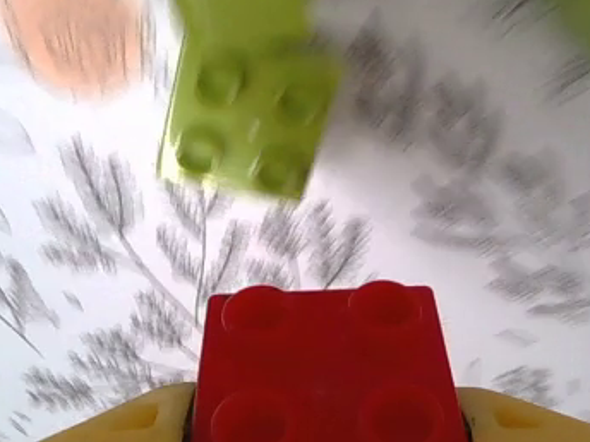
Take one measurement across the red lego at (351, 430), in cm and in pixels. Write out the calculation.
True size ~ 3.0 cm
Endpoints: (191, 430), (465, 430)
Size in the image = 465 - 191 = 274 px
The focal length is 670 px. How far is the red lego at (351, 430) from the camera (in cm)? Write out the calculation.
Depth = focal length * true size / size in the image = 670 * 3.0 / 274 = 7.3 cm
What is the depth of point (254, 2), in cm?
11.2
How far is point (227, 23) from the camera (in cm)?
11.3
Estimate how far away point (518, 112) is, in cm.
15.9
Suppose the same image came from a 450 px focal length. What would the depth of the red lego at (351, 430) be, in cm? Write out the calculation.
Depth = focal length * true size / size in the image = 450 * 3.0 / 274 = 4.9 cm
